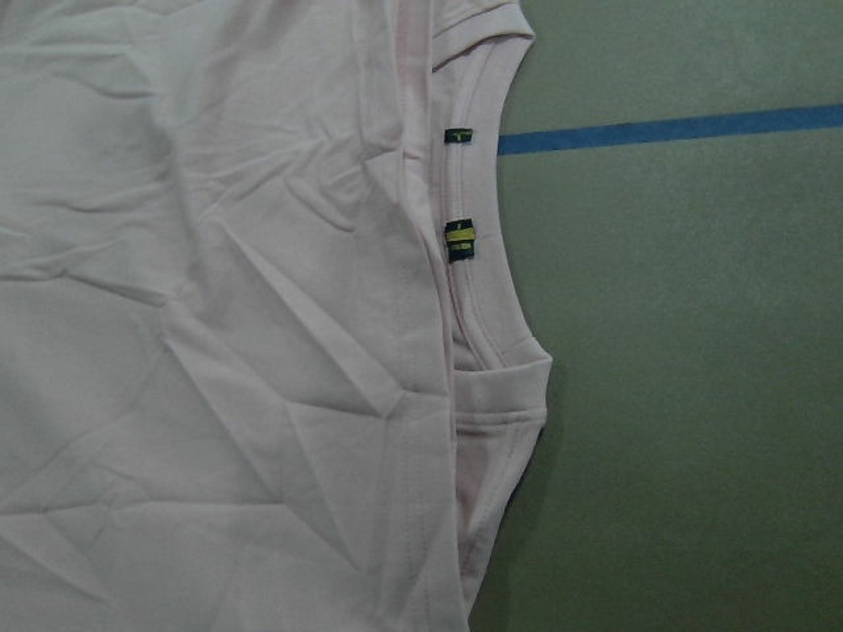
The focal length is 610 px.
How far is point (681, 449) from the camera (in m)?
0.212
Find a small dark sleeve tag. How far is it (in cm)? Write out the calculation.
Position in the image: (461, 229)
Endpoints: (457, 220), (464, 259)
Apparent size = sqrt((464 - 457)^2 + (259 - 220)^2) = 40 px
Real size ≈ 1.8 cm
Depth = focal length * real size / apparent size = 610 * 1.8 / 40 = 27.4 cm
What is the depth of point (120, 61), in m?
0.346
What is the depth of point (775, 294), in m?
0.221
